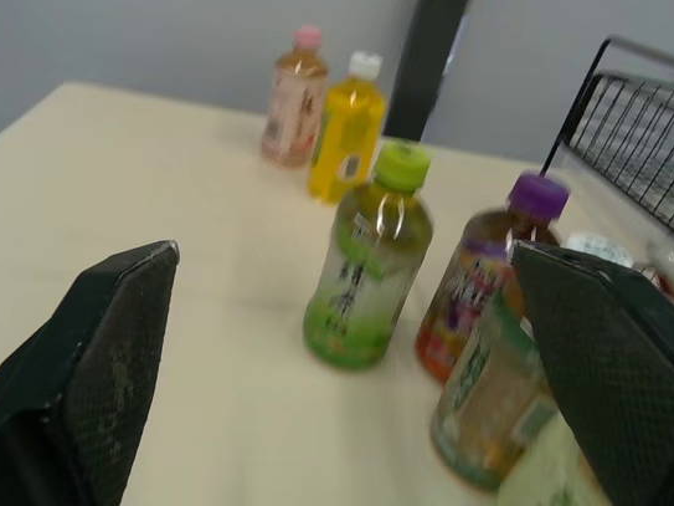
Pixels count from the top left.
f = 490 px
Q: How wide does the green-capped bottle at [382, 229] measure? [m] Just the number.
A: 0.055
Q: Compare the green-capped bottle at [382, 229] with the pink-capped bottle at [299, 71]: which one is closer to the camera?
A: green-capped bottle
Q: Which is nearest the camera out of the white cap at [366, 65] and the purple cap at [538, 195]?
A: purple cap
